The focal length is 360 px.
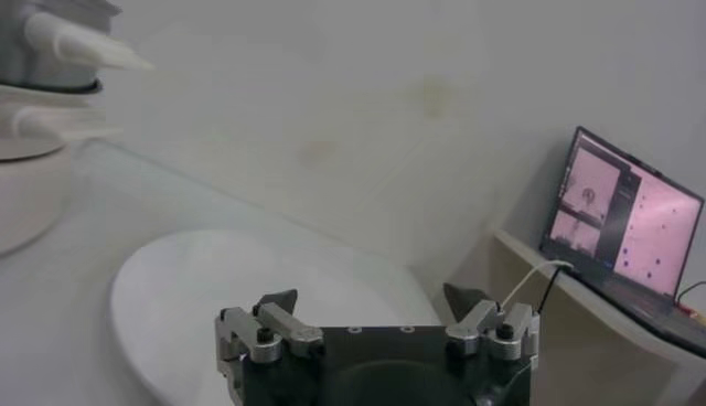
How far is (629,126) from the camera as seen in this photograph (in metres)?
0.738

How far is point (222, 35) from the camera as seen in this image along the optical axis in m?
0.597

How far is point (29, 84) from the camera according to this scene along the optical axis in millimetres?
243

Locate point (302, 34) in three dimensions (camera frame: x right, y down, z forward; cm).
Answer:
(-9.0, -29.6, 61.2)

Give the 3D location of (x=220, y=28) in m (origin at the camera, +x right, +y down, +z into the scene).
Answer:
(-0.223, -0.299, 0.594)

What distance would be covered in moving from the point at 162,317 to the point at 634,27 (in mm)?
904

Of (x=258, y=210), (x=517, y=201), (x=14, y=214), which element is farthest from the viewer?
(x=517, y=201)

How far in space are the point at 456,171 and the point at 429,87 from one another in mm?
168

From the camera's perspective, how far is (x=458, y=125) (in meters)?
0.689

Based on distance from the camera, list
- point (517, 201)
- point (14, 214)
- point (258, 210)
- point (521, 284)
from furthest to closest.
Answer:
1. point (517, 201)
2. point (258, 210)
3. point (521, 284)
4. point (14, 214)

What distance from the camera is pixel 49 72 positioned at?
250 millimetres

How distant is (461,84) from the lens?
66.8cm

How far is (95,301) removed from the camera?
30.0 centimetres

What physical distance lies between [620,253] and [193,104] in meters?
0.846

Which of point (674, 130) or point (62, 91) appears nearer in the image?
point (62, 91)

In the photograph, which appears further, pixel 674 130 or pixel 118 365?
pixel 674 130

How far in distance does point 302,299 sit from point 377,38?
1.501ft

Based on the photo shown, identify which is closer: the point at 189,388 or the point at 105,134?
the point at 189,388

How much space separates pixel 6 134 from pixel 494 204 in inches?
28.55

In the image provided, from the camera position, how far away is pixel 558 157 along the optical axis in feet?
2.417

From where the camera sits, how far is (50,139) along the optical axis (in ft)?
0.824

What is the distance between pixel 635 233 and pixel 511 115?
350mm

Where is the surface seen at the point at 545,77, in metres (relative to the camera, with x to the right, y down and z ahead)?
(0.362, -0.252, 0.688)
